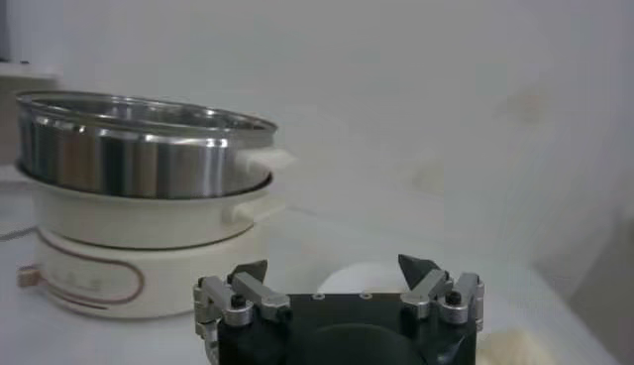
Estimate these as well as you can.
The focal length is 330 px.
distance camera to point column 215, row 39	0.742 m
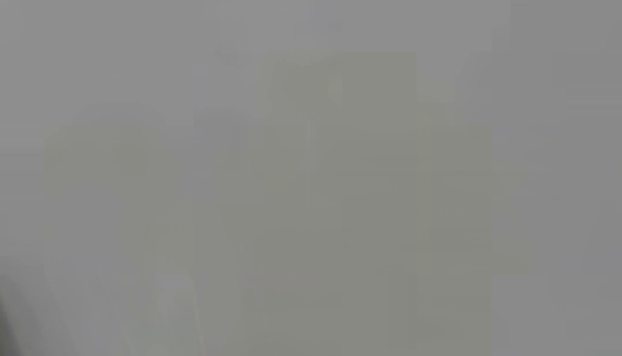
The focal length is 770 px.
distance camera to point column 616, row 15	0.668 m
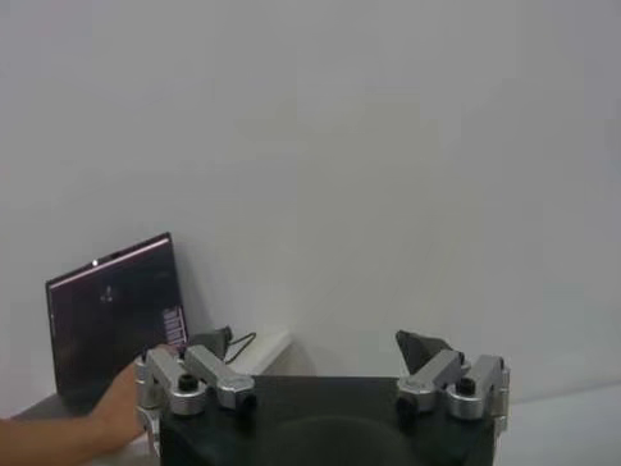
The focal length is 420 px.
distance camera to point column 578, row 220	0.622 m
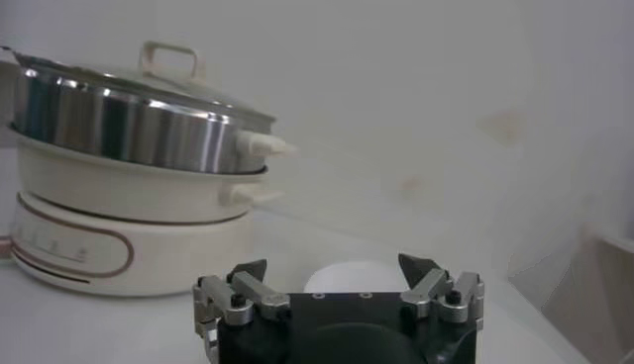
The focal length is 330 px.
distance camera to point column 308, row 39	0.719 m
